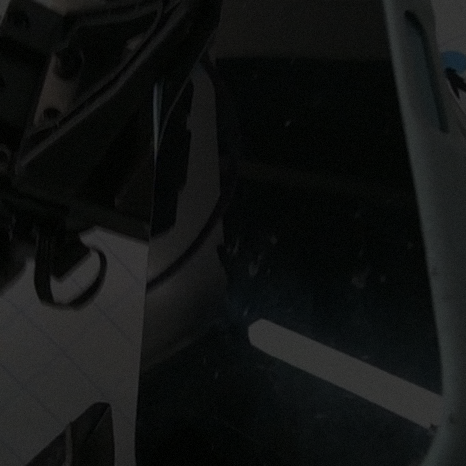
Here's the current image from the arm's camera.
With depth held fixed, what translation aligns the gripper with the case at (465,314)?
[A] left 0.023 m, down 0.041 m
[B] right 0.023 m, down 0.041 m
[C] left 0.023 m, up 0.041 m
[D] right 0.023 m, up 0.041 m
[D]
